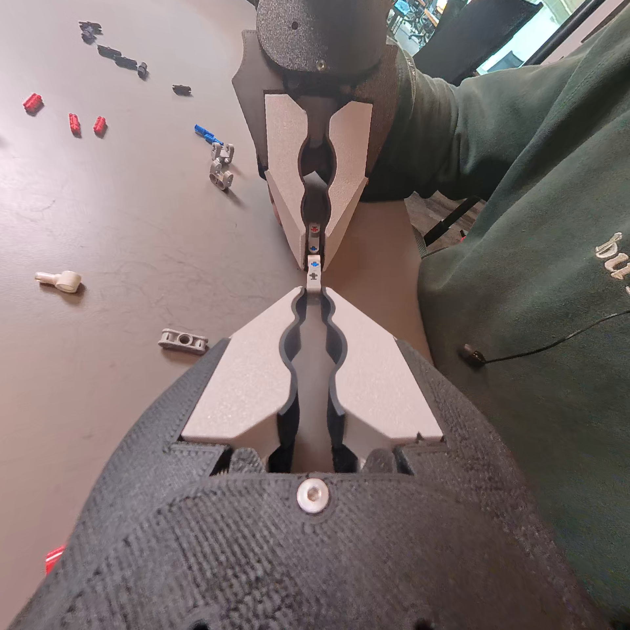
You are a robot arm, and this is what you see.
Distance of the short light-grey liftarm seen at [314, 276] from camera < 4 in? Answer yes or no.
no
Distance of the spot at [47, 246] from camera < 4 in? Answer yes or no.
no
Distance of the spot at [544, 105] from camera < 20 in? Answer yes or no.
yes
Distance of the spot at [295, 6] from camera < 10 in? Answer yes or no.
yes
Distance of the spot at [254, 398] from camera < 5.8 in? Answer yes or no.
yes
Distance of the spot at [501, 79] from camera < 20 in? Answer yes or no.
yes
